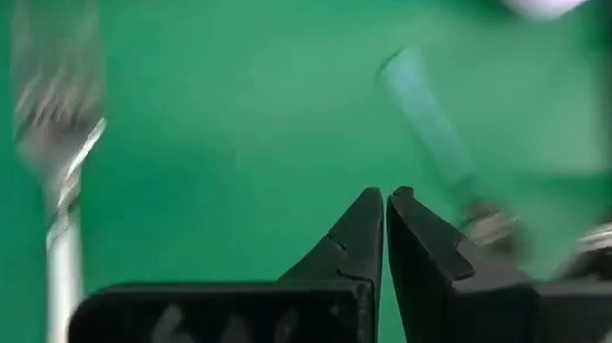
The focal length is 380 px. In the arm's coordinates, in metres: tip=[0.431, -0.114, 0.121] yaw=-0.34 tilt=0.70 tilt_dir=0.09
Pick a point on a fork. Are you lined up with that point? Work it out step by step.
Fork: at (54, 50)
Where the gripper would land if lowered straight down: (244, 163)
Gap right in the image ≈ -0.076 m
Gap up in the image ≈ 0.052 m
Image right, in the arm's axes = (cos(yaw), sin(yaw)) = (cos(-0.34), sin(-0.34)) = (0.943, -0.333)
Image up, in the arm's axes = (-sin(yaw), cos(yaw)) = (0.333, 0.943)
Move = gap right · image right + gap up · image up = -0.076 · (0.943, -0.333) + 0.052 · (0.333, 0.943) = (-0.054, 0.074) m
Target = tip + move = (0.431, -0.114) + (-0.054, 0.074) = (0.377, -0.040) m
Length of the move = √((-0.054)² + 0.074²) = 0.092 m
Lined up (within 0.02 m)? 0.092 ≥ 0.02, so no
